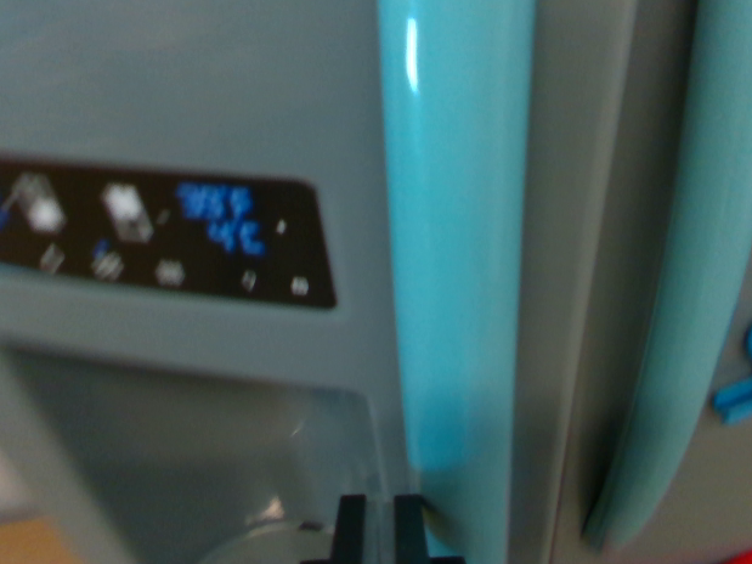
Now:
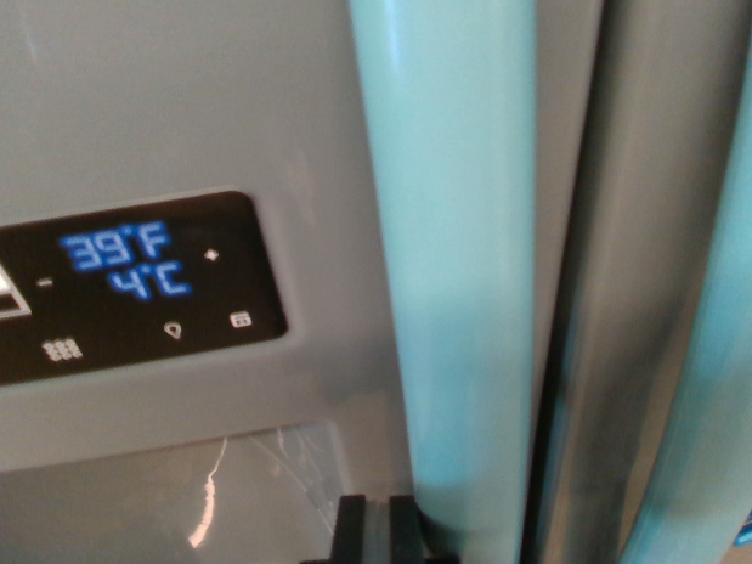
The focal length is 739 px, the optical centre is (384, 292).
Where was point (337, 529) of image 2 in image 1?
on the gripper
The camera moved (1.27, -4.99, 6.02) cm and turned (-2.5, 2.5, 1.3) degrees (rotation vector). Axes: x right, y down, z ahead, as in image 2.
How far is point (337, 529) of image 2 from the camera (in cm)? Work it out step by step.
Same point in image 1: it moves with the camera, so can't triangulate
Depth ≈ 13.3 cm
